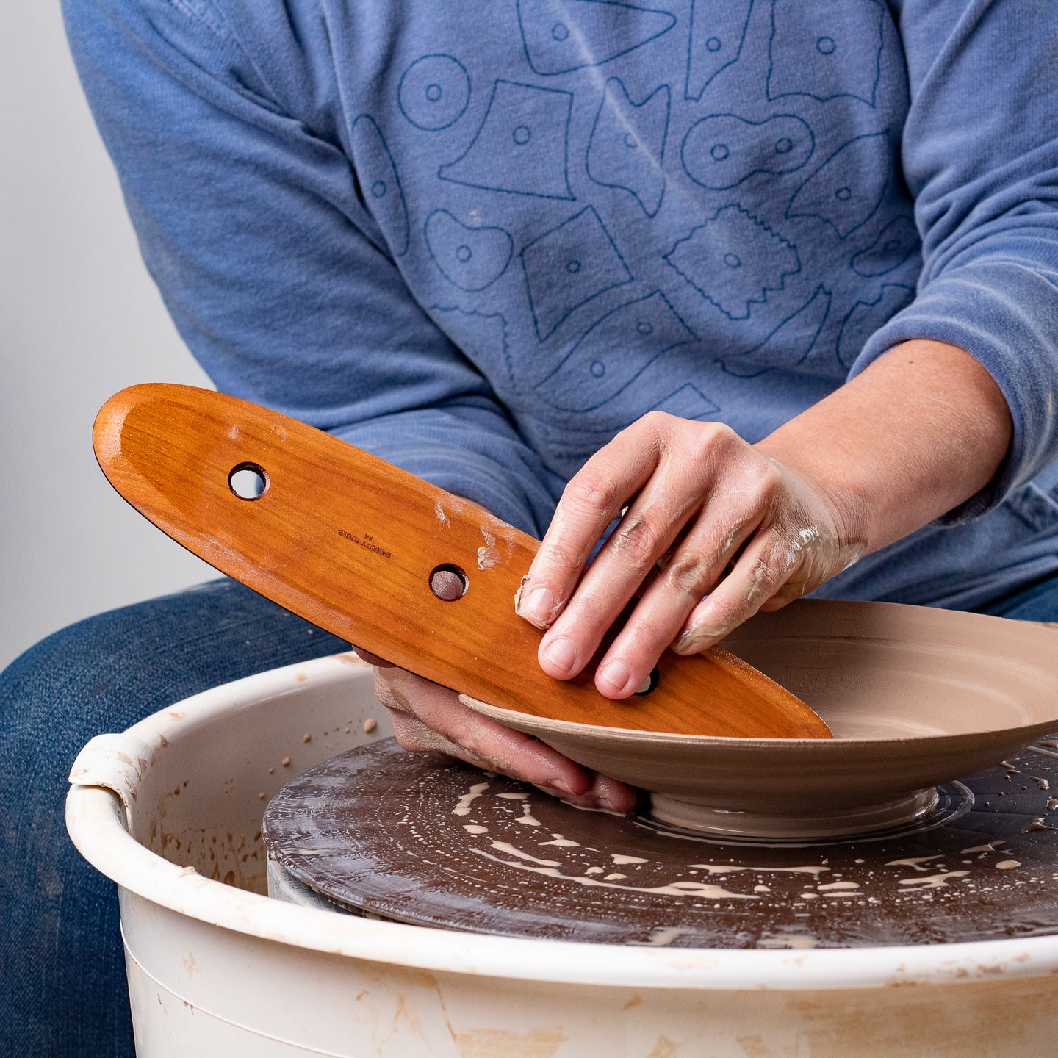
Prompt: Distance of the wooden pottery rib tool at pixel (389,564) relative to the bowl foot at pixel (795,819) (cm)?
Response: It comes to 16.9cm.

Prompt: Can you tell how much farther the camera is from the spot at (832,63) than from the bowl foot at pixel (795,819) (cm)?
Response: About 24.7cm further away.

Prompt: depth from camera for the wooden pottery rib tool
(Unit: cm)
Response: Its depth is about 58.3cm.

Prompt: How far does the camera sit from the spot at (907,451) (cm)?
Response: Roughly 66.9cm from the viewpoint.

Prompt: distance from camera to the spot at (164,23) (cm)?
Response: Close to 86.2cm.

